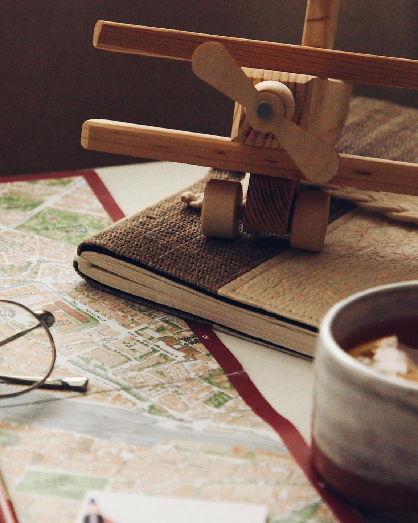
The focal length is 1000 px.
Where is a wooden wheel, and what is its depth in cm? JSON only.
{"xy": [310, 220], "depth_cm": 47.4}
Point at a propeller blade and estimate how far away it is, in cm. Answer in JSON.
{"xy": [307, 150], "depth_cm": 43.6}
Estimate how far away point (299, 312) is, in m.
0.433
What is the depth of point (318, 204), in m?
0.476
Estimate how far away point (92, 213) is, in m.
0.559
